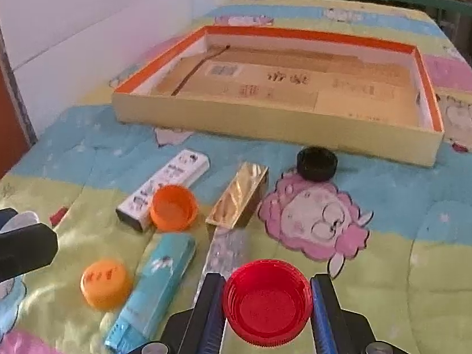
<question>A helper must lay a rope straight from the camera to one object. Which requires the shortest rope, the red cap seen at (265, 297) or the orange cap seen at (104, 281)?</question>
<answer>the red cap</answer>
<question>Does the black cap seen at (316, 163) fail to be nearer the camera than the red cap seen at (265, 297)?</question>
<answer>yes</answer>
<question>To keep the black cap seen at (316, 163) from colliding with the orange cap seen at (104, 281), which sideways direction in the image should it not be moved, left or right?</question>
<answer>left</answer>
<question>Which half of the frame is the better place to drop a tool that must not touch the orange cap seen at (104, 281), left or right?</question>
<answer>right</answer>
